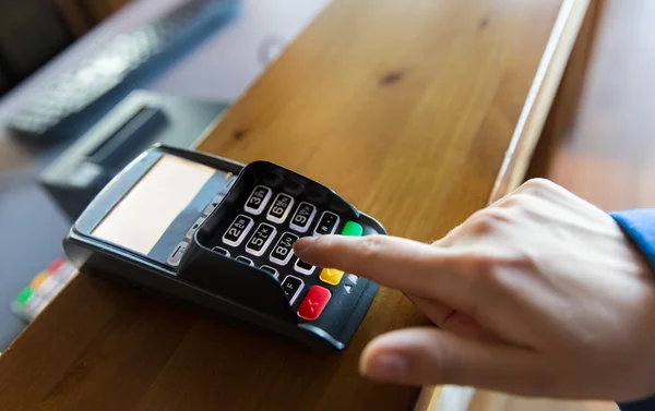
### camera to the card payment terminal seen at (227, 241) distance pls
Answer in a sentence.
The depth of the card payment terminal seen at (227, 241) is 0.359 metres.

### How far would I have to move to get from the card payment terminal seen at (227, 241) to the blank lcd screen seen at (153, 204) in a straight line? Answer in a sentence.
The card payment terminal seen at (227, 241) and the blank lcd screen seen at (153, 204) are 0.054 metres apart.

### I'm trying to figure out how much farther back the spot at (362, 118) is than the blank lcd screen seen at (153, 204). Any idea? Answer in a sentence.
The spot at (362, 118) sits deeper in the scene than the blank lcd screen seen at (153, 204), by 0.064 metres.

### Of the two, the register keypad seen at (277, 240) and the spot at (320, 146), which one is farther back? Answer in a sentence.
Of the register keypad seen at (277, 240) and the spot at (320, 146), the more remote from the camera is the spot at (320, 146).

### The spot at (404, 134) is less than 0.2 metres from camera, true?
no

